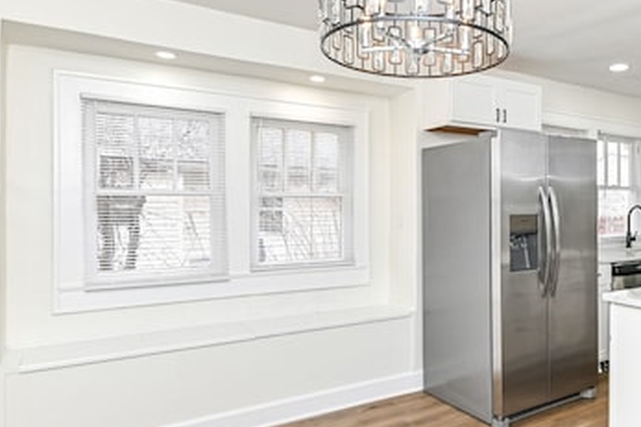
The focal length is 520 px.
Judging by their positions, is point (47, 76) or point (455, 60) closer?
point (455, 60)

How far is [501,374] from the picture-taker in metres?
3.12

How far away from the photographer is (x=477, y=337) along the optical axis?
3299 millimetres

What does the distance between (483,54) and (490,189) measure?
4.95ft

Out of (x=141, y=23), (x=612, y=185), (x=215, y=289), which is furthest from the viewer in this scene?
(x=612, y=185)

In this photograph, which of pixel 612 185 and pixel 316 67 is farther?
pixel 612 185

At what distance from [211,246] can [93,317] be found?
30.1 inches

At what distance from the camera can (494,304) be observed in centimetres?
317

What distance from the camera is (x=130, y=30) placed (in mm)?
2913

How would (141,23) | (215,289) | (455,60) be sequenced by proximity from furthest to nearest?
(215,289) > (141,23) > (455,60)

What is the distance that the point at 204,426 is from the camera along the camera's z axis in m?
3.15

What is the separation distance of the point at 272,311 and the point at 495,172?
177 centimetres

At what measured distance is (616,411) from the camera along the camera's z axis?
2368mm

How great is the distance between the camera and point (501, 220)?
3.13 m

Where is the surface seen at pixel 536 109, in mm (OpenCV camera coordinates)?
(1659, -791, 3792)

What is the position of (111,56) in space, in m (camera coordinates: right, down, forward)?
(-1.18, -0.92, 3.19)

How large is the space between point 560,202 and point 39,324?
10.5 ft

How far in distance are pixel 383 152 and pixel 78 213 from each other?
6.81ft

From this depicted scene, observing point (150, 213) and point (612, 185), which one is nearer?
point (150, 213)

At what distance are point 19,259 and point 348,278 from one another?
79.5 inches

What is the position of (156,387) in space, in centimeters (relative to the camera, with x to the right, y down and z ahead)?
(-87, 94, 304)

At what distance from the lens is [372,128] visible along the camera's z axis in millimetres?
3960

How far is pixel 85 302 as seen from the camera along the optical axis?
125 inches
